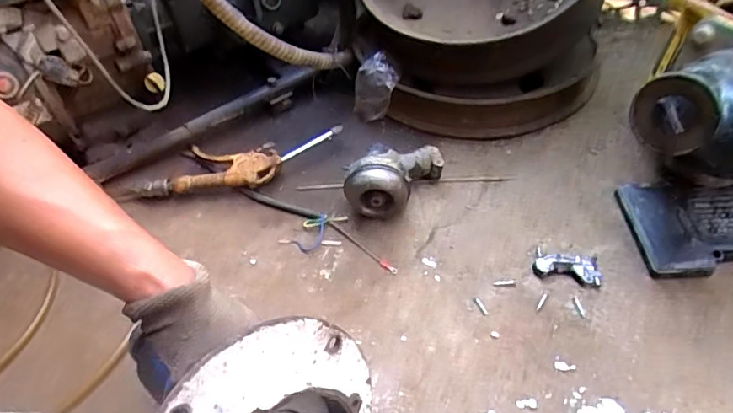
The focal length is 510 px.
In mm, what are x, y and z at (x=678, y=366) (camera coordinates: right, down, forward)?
(281, 144, 456)

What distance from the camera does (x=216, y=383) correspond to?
0.284m

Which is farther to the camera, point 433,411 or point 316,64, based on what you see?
point 316,64

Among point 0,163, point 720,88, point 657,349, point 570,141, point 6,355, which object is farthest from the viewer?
point 570,141

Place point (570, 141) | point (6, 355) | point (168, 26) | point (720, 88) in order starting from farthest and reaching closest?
point (168, 26), point (570, 141), point (6, 355), point (720, 88)

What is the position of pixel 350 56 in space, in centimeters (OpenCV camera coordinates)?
(-2.5, -22.6, 76.2)

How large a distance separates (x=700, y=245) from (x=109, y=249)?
54.1cm

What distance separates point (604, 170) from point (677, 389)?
27.6cm

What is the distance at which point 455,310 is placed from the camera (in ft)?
1.694

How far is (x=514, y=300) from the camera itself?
20.35 inches

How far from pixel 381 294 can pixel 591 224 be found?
25.3 cm

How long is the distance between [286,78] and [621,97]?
1.574 feet

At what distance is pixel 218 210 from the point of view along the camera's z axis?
65.1 centimetres

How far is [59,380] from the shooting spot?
516 mm

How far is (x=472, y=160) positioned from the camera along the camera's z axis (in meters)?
0.661

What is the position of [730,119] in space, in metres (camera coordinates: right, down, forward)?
(0.296, -0.071, 0.412)

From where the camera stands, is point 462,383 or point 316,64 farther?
point 316,64

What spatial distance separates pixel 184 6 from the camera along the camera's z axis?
72.1 cm

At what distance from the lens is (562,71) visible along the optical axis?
67.7cm

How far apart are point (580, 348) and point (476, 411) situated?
11.8cm

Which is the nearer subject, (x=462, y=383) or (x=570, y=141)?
(x=462, y=383)

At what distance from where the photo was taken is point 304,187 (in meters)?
0.656

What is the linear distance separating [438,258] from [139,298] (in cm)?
32.8
